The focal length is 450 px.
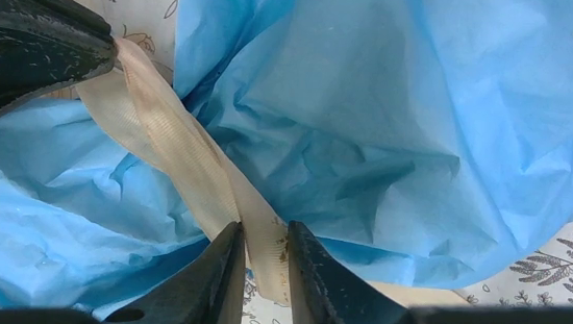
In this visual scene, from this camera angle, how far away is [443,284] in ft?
0.510

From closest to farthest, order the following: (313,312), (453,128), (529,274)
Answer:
(313,312), (453,128), (529,274)

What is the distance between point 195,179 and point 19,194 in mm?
61

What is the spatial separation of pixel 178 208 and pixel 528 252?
4.71 inches

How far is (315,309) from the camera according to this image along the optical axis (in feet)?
0.267

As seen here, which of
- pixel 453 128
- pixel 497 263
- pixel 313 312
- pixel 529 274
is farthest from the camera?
pixel 529 274

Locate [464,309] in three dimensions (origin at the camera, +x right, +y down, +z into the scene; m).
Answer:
(0.013, 0.011, 0.034)

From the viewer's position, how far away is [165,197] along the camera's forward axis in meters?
0.157

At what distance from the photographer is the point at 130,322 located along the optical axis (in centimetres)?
7.0

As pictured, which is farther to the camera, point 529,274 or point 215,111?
point 529,274

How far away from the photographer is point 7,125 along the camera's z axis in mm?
154

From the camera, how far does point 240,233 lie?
13.4cm

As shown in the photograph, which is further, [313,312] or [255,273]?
[255,273]

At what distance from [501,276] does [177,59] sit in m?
0.178

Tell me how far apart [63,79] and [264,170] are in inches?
2.88

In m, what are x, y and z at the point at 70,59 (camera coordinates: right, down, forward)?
(-0.068, -0.032, 0.140)

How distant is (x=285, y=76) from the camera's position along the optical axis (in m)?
0.128

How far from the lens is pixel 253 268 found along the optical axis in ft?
0.505

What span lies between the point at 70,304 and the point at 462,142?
151 millimetres

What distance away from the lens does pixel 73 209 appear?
0.499ft

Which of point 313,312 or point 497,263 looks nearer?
point 313,312

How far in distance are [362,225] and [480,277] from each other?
0.043m

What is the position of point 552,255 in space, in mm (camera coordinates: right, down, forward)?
(126, 45, 216)
